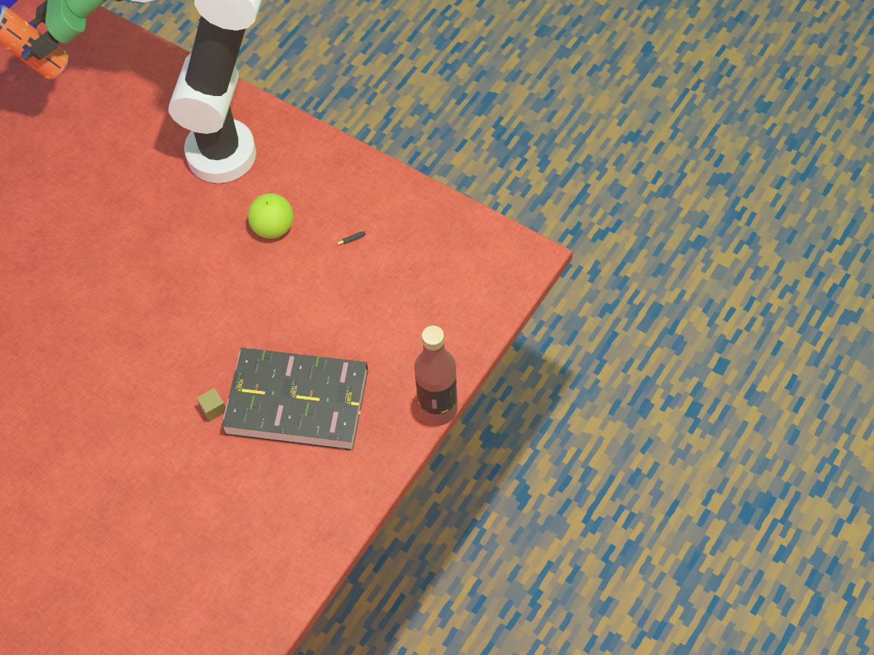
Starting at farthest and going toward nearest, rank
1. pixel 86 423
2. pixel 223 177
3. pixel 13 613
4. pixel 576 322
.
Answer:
pixel 576 322, pixel 223 177, pixel 86 423, pixel 13 613

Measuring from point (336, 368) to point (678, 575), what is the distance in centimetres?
93.4

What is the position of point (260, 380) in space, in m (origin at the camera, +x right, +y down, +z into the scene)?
(-0.270, 0.081, 2.086)

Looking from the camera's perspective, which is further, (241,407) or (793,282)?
(793,282)

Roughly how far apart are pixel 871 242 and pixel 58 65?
70.09 inches

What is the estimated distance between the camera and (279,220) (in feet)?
7.21

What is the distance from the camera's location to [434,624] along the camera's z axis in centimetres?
261.5

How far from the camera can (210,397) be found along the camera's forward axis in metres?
2.07

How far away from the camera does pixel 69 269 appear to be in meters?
2.23

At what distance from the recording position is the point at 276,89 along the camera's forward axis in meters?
3.26

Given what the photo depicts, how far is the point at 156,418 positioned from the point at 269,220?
365mm

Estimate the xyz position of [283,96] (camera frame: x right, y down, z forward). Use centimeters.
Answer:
(-36.6, -55.1, 325.3)

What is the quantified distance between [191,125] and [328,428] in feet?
1.79

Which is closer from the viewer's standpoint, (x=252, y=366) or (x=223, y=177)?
(x=252, y=366)

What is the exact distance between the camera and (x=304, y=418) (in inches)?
80.80

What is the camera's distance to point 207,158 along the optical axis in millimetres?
2289

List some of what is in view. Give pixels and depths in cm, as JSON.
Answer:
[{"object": "bottle", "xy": [435, 379], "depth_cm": 194.6}, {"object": "cube", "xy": [211, 404], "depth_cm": 206.8}]

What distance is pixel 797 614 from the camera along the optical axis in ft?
8.54
